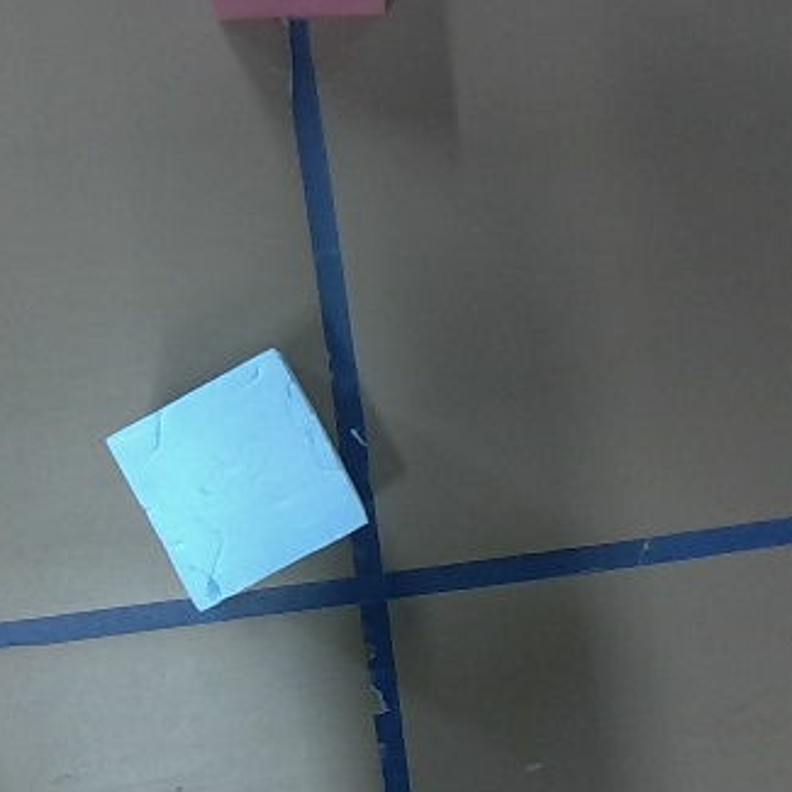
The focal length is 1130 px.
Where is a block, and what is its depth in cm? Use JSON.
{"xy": [240, 481], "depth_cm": 34.6}
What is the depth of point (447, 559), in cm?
40.9
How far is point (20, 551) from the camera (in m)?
0.41
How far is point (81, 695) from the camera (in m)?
0.41
